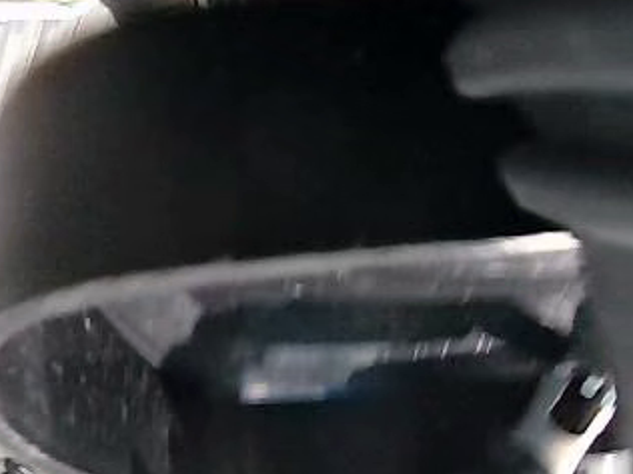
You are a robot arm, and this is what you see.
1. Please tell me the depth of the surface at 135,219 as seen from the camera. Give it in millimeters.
82
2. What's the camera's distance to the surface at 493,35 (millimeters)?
64
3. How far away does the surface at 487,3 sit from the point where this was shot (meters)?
0.066
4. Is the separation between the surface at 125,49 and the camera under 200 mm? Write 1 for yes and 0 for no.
1
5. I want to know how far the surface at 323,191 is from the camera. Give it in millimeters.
82
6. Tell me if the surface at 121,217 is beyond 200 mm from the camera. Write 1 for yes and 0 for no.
0
